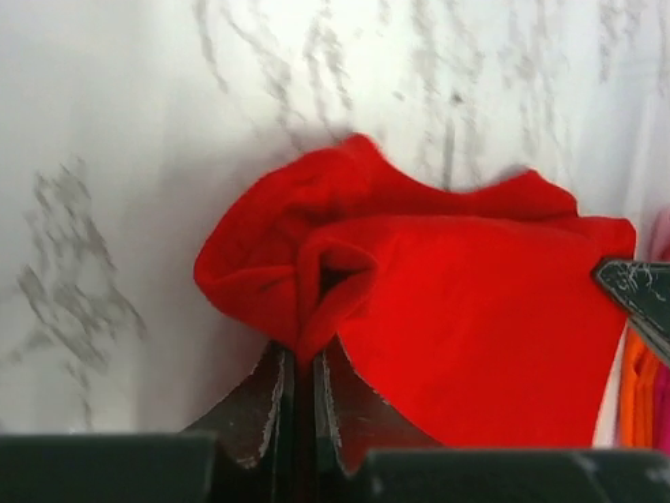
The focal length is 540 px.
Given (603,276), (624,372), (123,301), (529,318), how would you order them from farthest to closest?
1. (624,372)
2. (603,276)
3. (529,318)
4. (123,301)

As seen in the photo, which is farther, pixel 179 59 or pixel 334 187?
pixel 334 187

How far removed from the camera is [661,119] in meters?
0.41

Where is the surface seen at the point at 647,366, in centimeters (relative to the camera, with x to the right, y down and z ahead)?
(24.6, 9.0, 42.4)

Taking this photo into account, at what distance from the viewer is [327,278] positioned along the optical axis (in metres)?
0.14

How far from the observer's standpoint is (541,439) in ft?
0.91

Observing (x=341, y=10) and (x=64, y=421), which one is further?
(x=341, y=10)

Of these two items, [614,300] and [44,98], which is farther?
[614,300]

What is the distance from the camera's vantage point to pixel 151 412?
0.480ft

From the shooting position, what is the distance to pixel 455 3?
0.715ft

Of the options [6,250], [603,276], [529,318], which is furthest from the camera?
[603,276]

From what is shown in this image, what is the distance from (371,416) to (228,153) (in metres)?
0.10

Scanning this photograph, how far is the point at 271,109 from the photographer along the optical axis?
162mm

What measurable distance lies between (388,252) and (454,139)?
0.252 ft

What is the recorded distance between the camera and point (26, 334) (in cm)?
12.1

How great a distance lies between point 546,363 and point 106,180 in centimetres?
22.8

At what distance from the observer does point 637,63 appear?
363 millimetres

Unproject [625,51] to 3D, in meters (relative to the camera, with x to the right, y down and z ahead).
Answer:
(0.182, -0.125, 0.345)

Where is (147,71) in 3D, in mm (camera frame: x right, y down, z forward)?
(-47, -45, 134)

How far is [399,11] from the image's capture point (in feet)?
0.64

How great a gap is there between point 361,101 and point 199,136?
0.216ft

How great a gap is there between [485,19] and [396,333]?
140mm

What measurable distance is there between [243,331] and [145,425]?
0.04 meters
